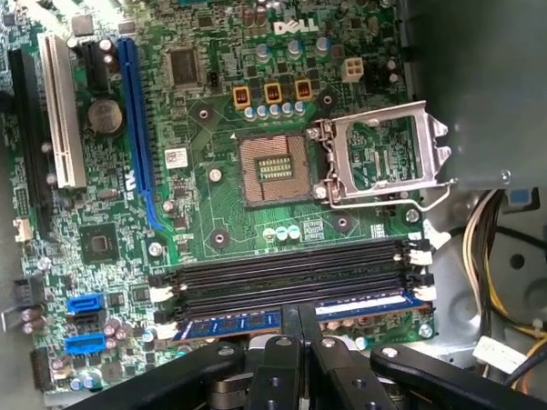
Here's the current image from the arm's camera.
The distance between the lens and pixel [120, 136] is 214 mm.
The distance between the lens and pixel [391, 204] is 201 mm.
The distance between the lens and pixel [347, 296] is 214 mm.
The distance between the lens and pixel [3, 61] is 211 mm.
